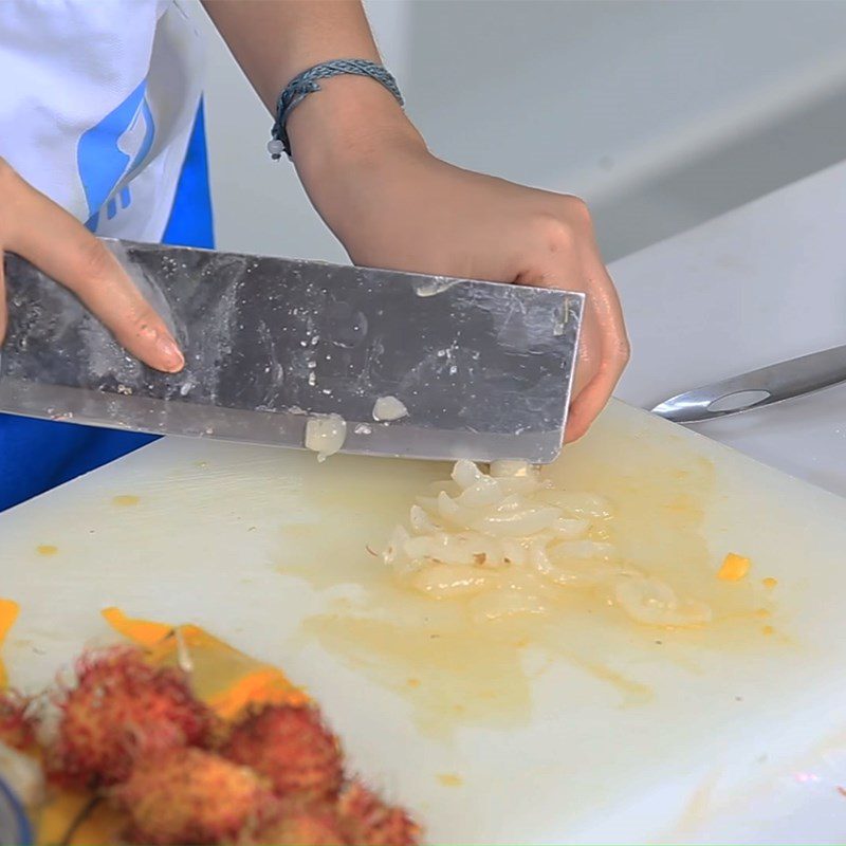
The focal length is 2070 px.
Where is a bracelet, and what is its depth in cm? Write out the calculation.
Location: (312, 86)
Opposite edges: (268, 142), (375, 62)
Apparent size = √((375 - 268)² + (142 - 62)²) = 134 px
Physical size ≈ 5.5 cm
Distance = focal length × physical size / apparent size = 2070 × 5.5 / 134 = 85.0 cm
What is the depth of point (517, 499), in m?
0.742
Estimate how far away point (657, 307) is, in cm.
94.4
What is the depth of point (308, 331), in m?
0.752
